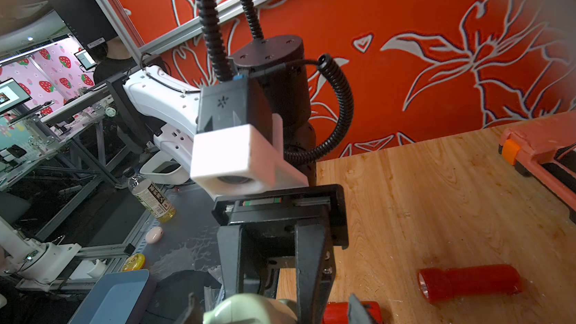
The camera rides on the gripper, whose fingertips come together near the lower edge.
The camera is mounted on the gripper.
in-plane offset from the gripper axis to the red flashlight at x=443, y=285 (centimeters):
24.5 to the right; 18.5 down
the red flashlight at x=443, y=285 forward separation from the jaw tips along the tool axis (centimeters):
18.0
